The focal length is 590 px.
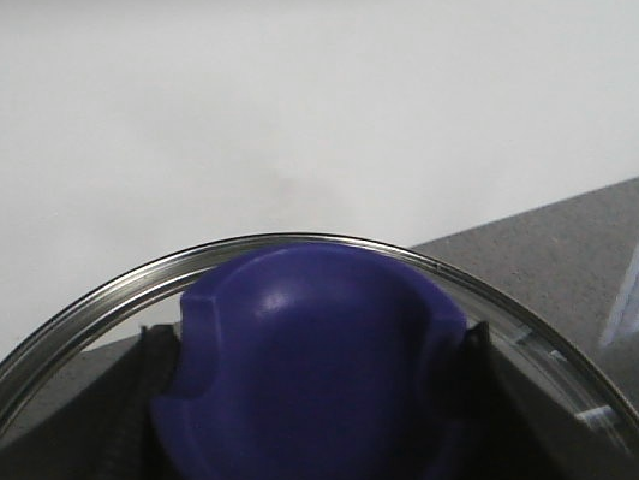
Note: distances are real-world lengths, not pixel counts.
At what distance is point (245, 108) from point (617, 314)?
1.084 ft

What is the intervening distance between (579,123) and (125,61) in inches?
16.29

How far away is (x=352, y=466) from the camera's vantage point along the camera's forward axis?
108mm

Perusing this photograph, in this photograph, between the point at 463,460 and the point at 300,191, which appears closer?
the point at 463,460

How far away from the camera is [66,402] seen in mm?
84

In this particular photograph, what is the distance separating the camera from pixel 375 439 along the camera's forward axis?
112 mm

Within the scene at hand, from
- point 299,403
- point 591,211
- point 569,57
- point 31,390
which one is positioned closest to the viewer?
point 299,403

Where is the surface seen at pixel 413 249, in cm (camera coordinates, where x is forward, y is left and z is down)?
(53.3, -8.5, 0.8)

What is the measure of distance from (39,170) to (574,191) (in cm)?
49.9

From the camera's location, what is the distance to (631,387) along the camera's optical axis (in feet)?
1.370

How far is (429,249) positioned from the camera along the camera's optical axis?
0.531m

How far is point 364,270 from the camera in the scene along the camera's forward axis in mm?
129

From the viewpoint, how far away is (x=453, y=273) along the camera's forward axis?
0.188 meters

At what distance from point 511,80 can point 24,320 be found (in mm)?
406

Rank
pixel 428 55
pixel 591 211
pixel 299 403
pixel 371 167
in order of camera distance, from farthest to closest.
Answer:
1. pixel 591 211
2. pixel 371 167
3. pixel 428 55
4. pixel 299 403

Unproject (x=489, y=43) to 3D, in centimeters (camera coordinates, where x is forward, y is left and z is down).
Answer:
(45.5, -13.2, -15.2)

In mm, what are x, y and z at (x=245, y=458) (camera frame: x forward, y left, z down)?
(106, 13, 38)

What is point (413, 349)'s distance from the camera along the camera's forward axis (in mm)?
119

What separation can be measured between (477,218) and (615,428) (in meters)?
0.493

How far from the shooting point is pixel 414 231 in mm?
531

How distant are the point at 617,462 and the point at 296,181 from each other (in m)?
0.374

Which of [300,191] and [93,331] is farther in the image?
[300,191]

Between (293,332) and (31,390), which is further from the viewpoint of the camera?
(31,390)
